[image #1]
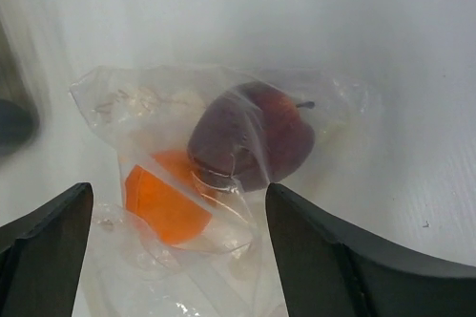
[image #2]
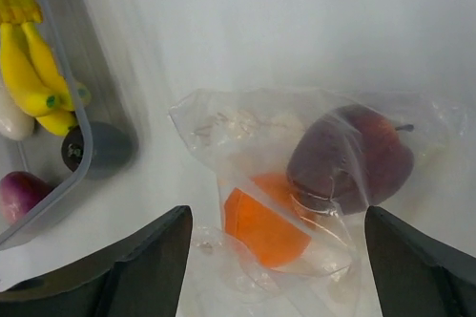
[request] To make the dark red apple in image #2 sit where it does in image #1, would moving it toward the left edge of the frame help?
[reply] yes
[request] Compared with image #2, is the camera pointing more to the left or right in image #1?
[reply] right
